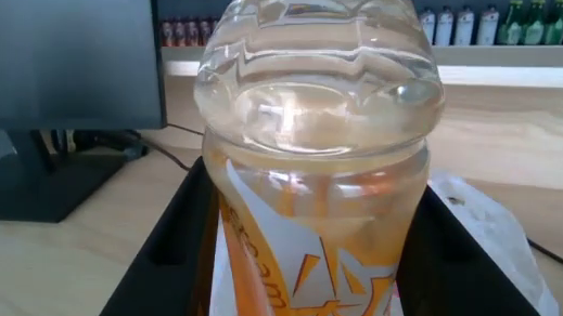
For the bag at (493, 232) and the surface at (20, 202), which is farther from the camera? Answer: That's the surface at (20, 202).
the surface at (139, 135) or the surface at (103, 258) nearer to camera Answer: Pretty sure it's the surface at (103, 258).
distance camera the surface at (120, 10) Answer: That's 424 millimeters.
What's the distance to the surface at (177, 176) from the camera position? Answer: I'd estimate 553 millimeters.
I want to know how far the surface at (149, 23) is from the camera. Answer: Estimated at 422 millimeters.
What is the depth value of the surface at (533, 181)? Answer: Approximately 485 millimeters.
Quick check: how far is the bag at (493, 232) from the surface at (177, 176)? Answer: I'd say 424 millimeters.
